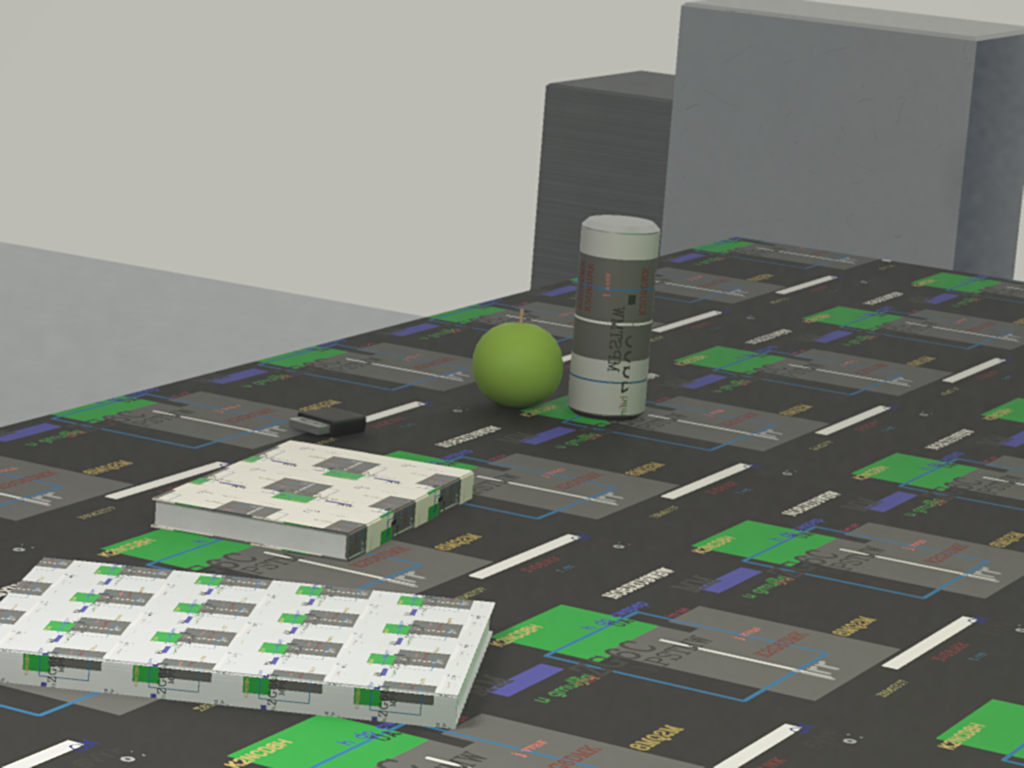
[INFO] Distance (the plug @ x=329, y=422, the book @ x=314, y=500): 0.2 meters
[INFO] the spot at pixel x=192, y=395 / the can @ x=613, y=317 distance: 0.3 meters
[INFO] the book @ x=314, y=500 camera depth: 1.8 meters
